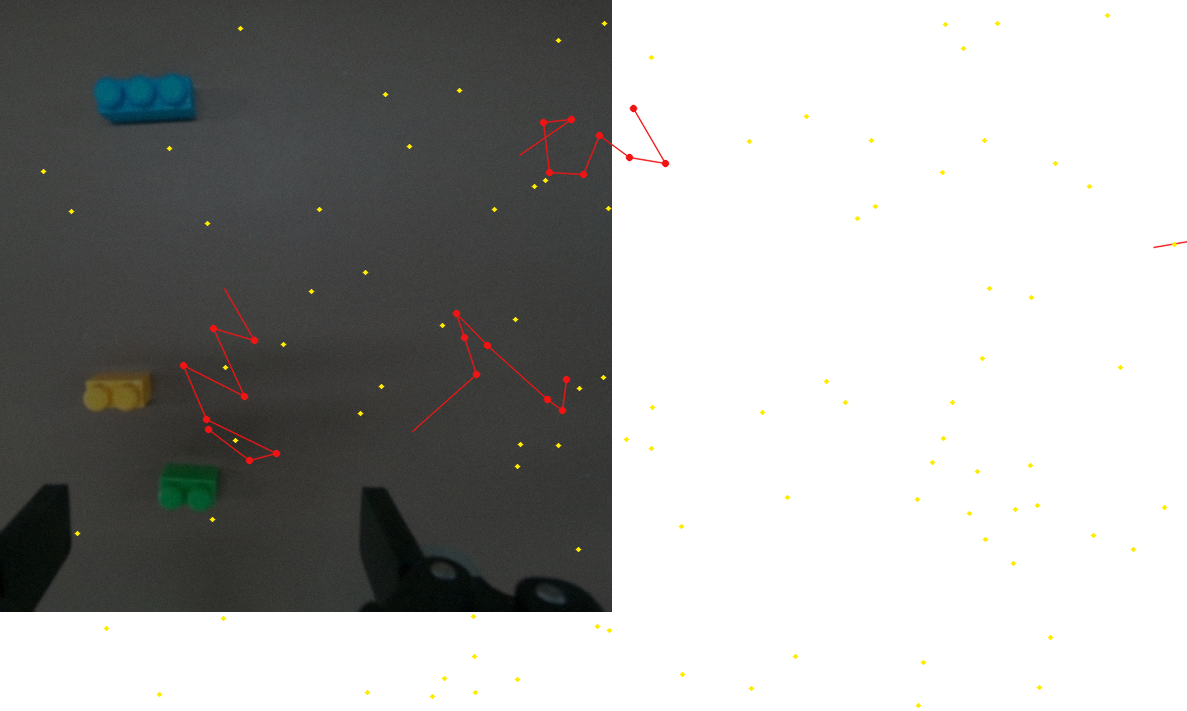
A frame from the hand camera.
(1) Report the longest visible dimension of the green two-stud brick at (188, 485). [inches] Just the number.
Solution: 2.6
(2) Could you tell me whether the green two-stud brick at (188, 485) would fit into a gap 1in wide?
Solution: No
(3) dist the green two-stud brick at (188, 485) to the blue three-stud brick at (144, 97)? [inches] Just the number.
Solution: 15.9
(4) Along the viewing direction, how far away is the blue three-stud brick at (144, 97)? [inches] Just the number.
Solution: 18.8
